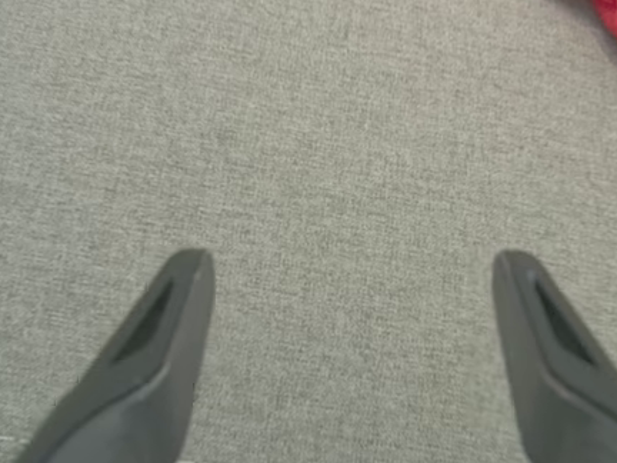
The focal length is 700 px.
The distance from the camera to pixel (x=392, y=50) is 9 in.
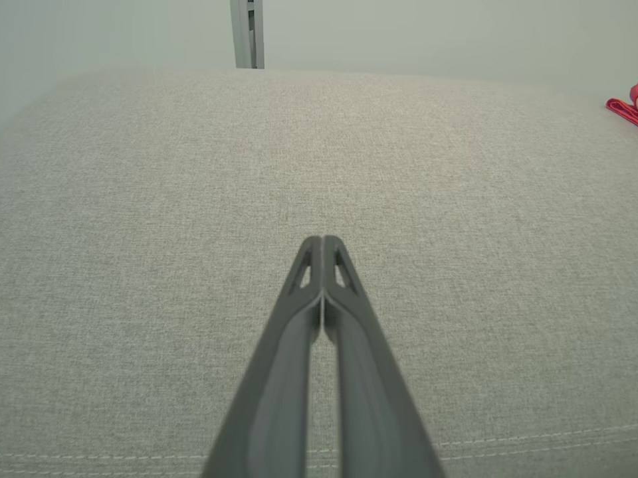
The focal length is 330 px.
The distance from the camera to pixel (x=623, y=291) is 8 in.
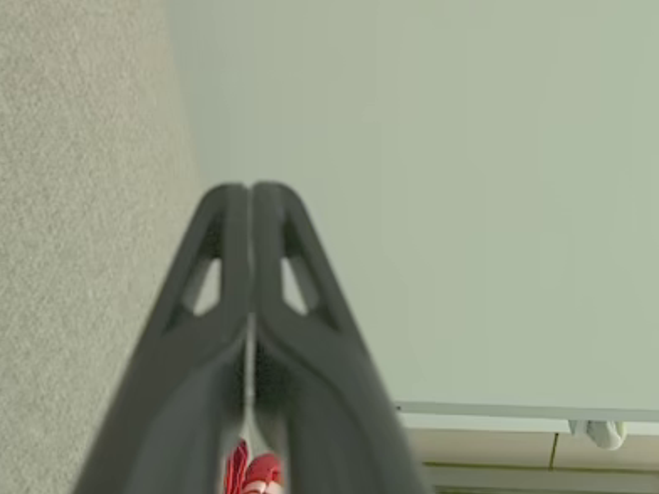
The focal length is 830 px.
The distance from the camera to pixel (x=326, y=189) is 35 in.
